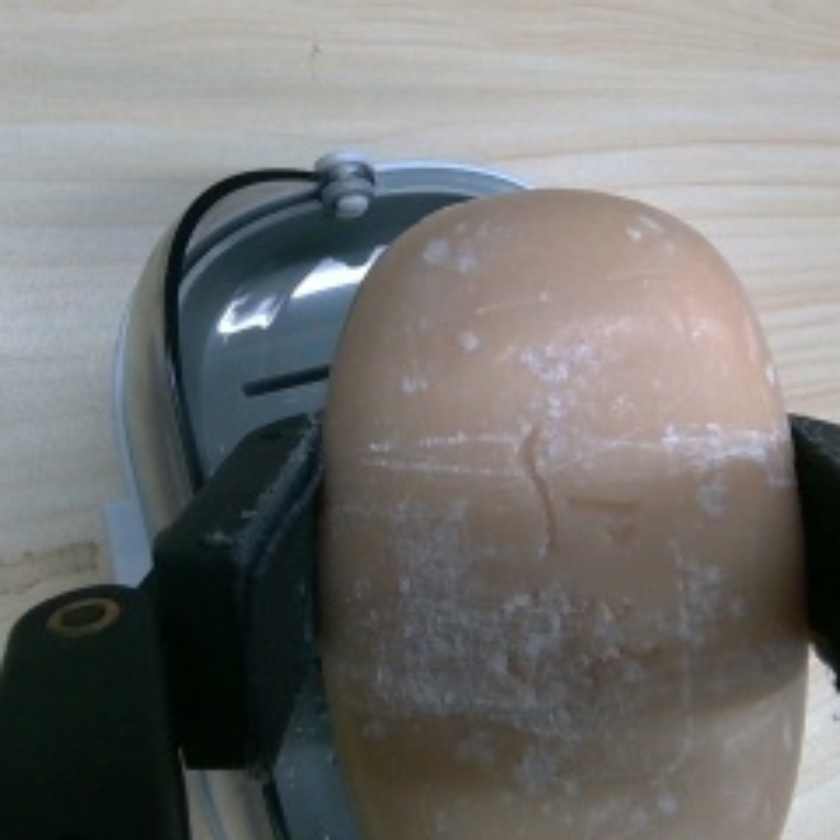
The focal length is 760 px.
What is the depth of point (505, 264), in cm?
8.4
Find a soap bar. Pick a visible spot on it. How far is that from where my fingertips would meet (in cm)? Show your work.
Where the fingertips would meet: at (551, 470), depth: about 11.4 cm
Soap bar: at (561, 568), depth: about 7.6 cm
Ahead = object depth - fingertip depth = 7.6 - 11.4 = -3.8 cm
Right of the fingertips: about -0.2 cm
Down from the fingertips: about 0.7 cm
Total distance = sqrt(ahead^2 + right^2 + down^2) = sqrt((-3.8)^2 + (-0.2)^2 + 0.7^2) = 3.9 cm
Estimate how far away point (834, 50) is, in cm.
25.7
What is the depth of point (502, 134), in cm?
19.8
